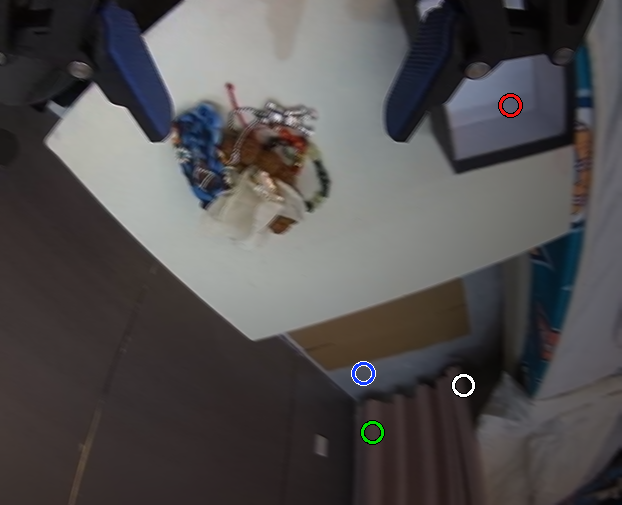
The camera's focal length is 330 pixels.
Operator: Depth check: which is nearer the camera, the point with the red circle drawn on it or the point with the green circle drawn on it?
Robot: the point with the red circle drawn on it
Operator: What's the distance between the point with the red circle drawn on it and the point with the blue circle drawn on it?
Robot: approximately 1.50 meters
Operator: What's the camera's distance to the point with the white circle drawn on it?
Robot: approximately 1.28 meters
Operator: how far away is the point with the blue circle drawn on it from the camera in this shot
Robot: approximately 1.53 meters
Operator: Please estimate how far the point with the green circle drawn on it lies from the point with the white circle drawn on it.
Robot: approximately 0.54 meters
